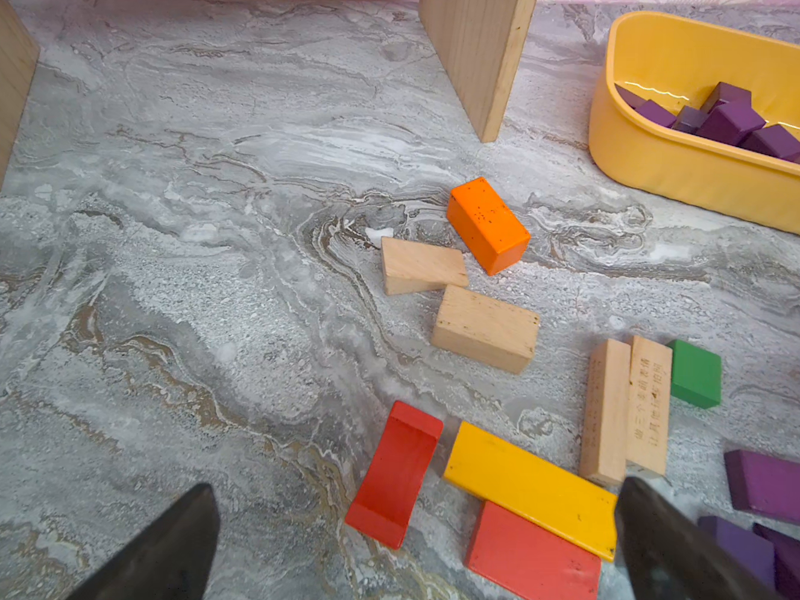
**So is the red block at column 533, row 565 left of the fingers, or right of them?
(A) right
(B) left**
(A)

**So is the yellow storage bin at column 723, row 189 left of the fingers, or right of them?
(A) left
(B) right**
(B)

**Point the gripper at the red block at column 533, row 565: going by the camera picture, up or down?
(A) down
(B) up**
(A)

**From the fingertips, how far forward (along the gripper axis) is the red block at column 533, row 565?
(A) 24 mm
(B) 12 mm
(C) 51 mm**
(C)

